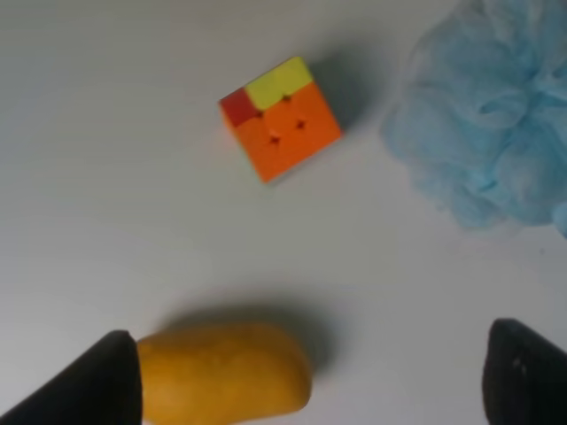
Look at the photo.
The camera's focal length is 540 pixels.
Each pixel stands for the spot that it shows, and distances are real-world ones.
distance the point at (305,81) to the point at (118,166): 15.0 cm
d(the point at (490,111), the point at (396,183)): 10.3 cm
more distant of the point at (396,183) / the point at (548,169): the point at (396,183)
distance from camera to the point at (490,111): 29.0 cm
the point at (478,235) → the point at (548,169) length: 9.9 cm
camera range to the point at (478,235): 38.3 cm
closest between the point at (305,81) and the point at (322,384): the point at (305,81)
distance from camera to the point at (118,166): 38.3 cm
